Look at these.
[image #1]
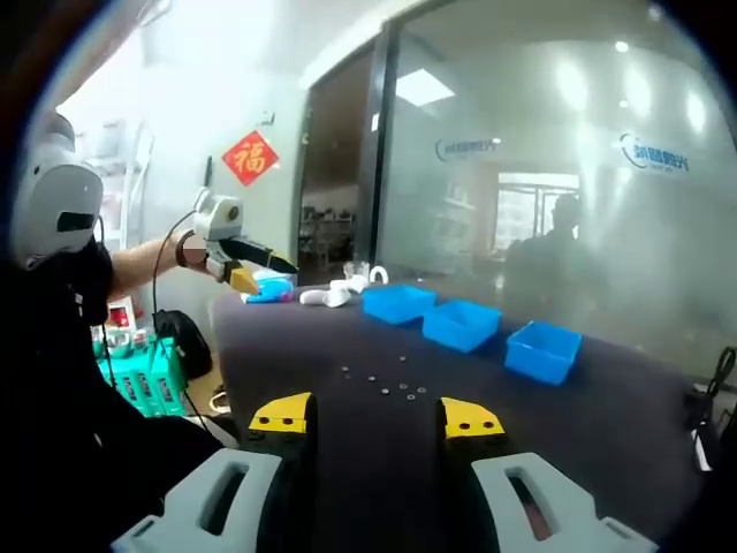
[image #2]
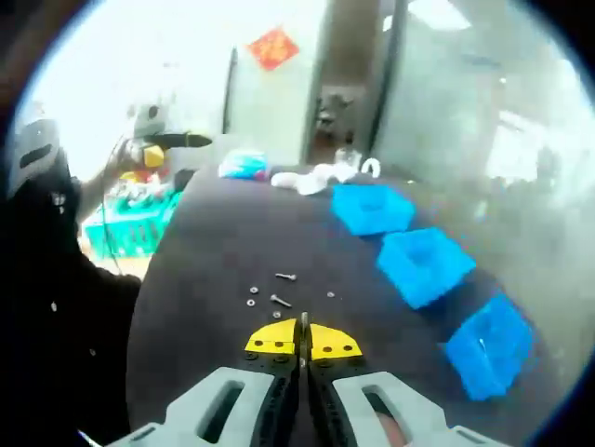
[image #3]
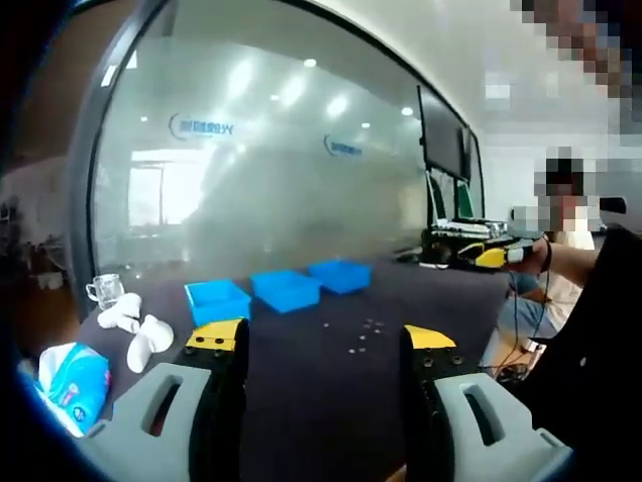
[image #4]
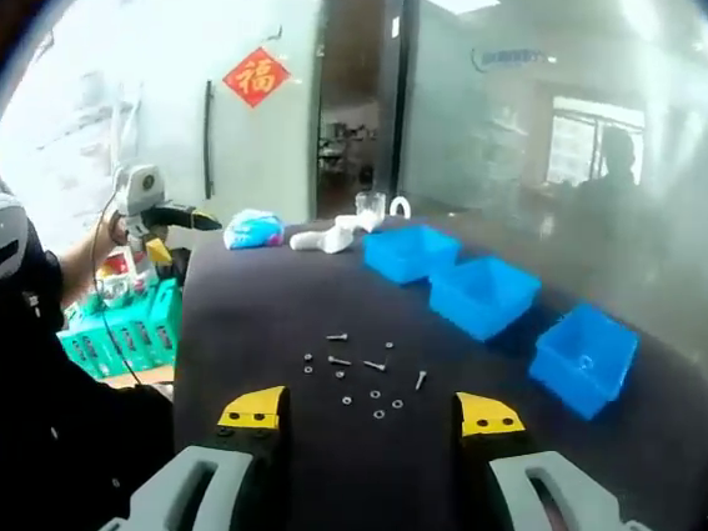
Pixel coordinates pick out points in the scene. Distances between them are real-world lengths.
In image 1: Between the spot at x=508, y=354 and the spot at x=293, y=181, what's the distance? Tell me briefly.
They're about 1.837 meters apart.
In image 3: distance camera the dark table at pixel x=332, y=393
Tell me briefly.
Estimated at 0.212 meters.
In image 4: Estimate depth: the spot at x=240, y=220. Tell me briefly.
0.583 meters from the camera.
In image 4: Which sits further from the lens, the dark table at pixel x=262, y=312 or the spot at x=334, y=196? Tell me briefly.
The spot at x=334, y=196 is farther.
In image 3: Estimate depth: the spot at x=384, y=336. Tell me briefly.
Approximately 0.337 meters.
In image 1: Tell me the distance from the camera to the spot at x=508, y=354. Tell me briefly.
The camera is 0.353 meters from the spot at x=508, y=354.
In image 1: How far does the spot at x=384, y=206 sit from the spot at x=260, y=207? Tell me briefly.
Around 1.081 meters.
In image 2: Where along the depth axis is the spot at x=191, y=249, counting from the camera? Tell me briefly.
I'd say 0.271 meters.
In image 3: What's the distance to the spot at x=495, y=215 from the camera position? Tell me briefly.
Its depth is about 2.480 meters.
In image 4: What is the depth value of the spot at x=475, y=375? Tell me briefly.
Around 0.256 meters.
